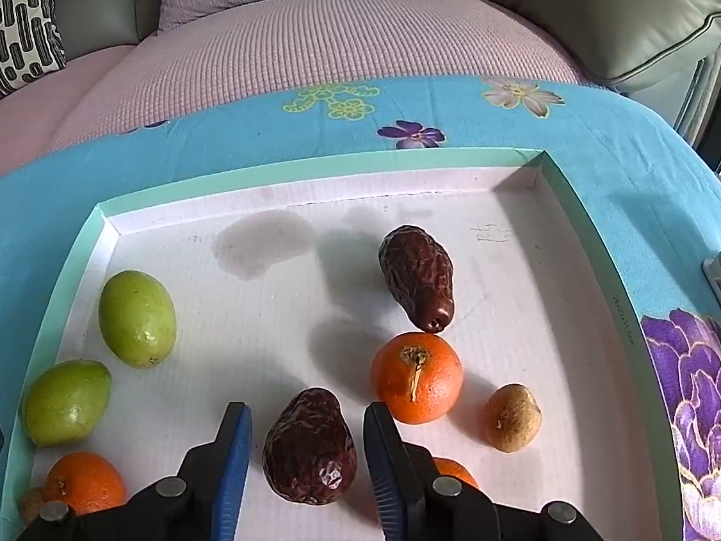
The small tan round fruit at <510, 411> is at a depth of 13.0 cm.
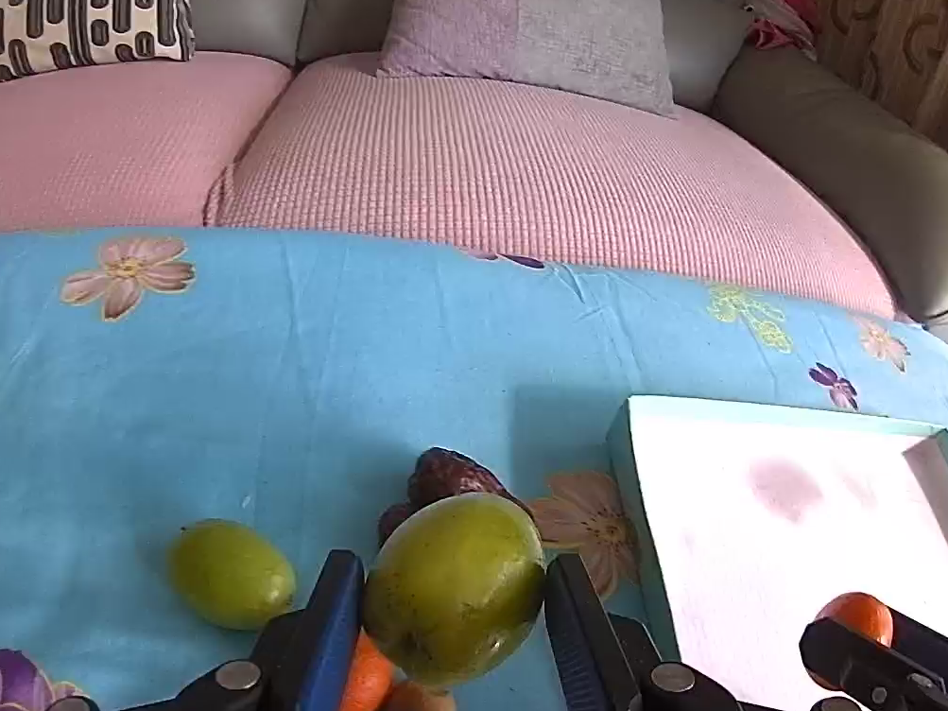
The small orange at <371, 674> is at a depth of 17.8 cm.
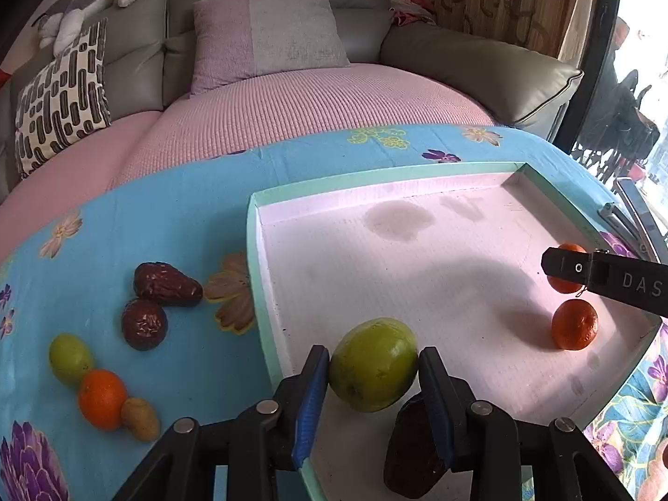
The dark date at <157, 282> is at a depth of 15.1 cm.
